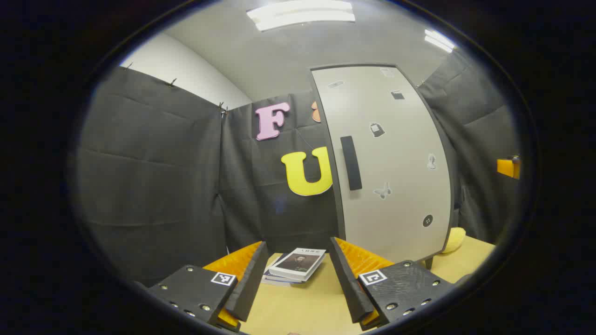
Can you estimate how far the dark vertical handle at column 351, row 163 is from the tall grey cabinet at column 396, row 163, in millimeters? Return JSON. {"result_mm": 131}
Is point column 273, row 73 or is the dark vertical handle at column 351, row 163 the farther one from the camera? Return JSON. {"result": "point column 273, row 73"}
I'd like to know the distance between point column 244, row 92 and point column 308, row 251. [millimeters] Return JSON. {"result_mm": 3133}
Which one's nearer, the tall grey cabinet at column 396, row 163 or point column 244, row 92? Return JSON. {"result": "tall grey cabinet at column 396, row 163"}
